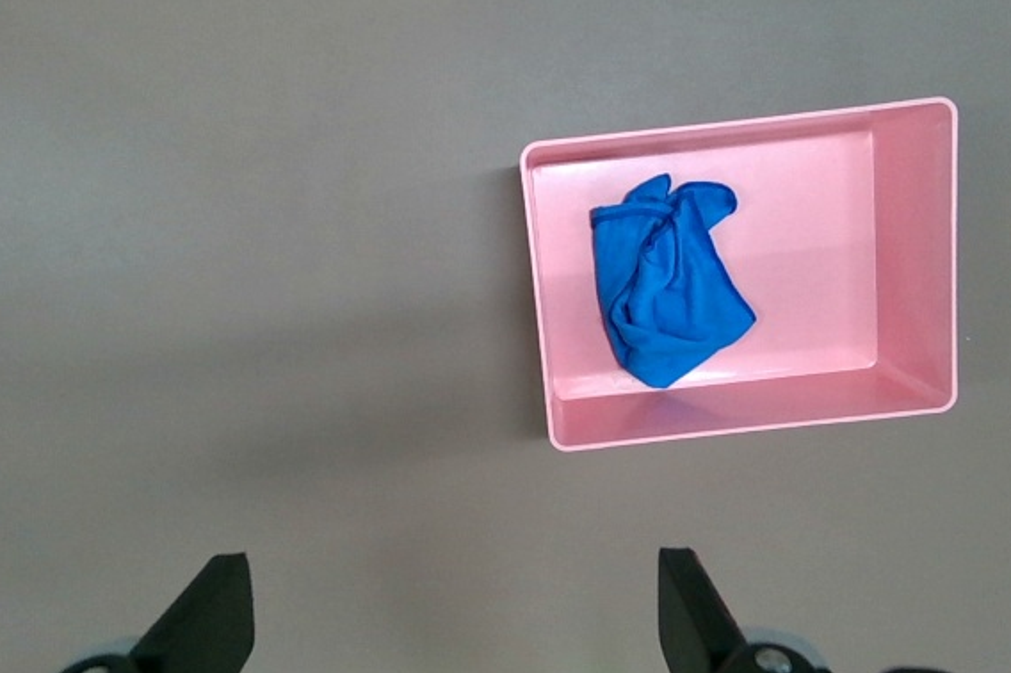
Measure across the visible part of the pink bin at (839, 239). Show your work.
Actual size ≈ 33.4 cm
Edge pixels: (536, 297), (954, 253)
Apparent size = √((954 - 536)² + (297 - 253)²) = 420 px
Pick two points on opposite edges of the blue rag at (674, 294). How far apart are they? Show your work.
Actual size ≈ 17.4 cm
Edge pixels: (655, 176), (687, 371)
Apparent size = √((687 - 655)² + (371 - 176)²) = 198 px
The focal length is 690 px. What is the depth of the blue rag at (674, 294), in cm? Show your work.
Depth = focal length × actual size / apparent size = 690 × 17.4 / 198 = 60.6 cm
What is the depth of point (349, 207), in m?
0.62
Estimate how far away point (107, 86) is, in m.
0.60
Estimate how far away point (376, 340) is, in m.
0.64
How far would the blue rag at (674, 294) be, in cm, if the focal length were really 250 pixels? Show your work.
Depth = focal length × actual size / apparent size = 250 × 17.4 / 198 = 22.0 cm
